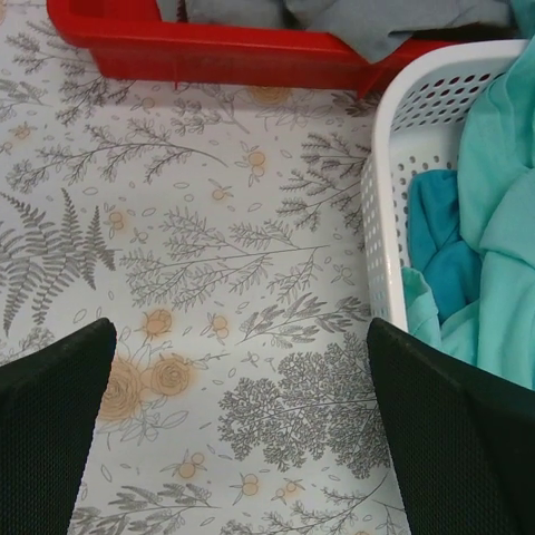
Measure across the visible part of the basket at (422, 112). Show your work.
True size ≈ 16.5 cm
Opposite edges: (368, 276), (465, 45)
Size in pixels = √((465 - 368)² + (276 - 45)²) = 251 px
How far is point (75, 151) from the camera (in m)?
0.33
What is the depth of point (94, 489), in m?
0.30
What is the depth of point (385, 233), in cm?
26.0
